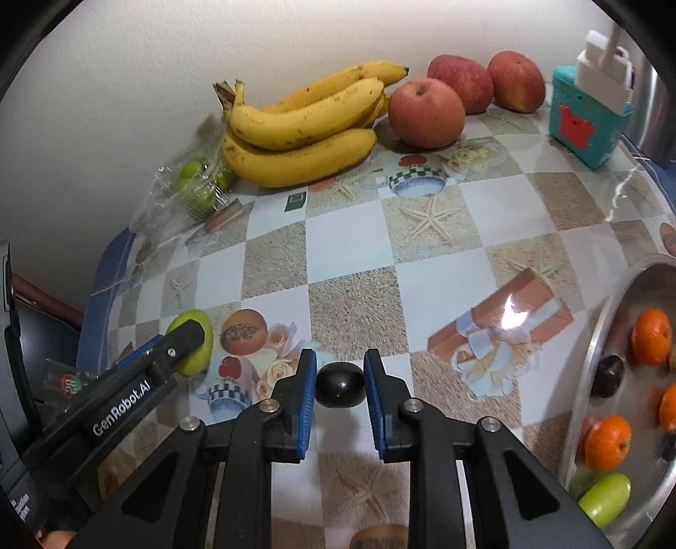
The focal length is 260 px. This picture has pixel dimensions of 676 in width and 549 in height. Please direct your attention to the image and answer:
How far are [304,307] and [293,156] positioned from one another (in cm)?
14.5

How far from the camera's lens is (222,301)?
228mm

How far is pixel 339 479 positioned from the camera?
0.138 m

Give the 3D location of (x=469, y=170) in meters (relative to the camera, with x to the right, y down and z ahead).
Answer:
(0.114, -0.104, 0.185)

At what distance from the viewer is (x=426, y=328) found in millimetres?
157

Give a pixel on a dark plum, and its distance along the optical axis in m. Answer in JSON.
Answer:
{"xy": [340, 383], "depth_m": 0.115}

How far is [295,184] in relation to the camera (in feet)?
0.799

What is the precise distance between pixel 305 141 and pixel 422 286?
0.550 ft

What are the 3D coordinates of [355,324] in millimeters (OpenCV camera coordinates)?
(13, 23, 175)

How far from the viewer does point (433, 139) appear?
0.190 m

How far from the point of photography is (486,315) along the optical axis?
0.474 ft

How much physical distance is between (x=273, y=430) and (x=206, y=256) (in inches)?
9.52

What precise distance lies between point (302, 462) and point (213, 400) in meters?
0.097

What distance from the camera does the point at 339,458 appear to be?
14.4 cm

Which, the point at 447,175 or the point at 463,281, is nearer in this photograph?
the point at 463,281

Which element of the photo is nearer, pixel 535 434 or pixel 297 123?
pixel 535 434

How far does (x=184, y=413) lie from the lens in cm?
20.0

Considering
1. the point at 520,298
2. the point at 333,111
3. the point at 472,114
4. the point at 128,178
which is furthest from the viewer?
the point at 128,178
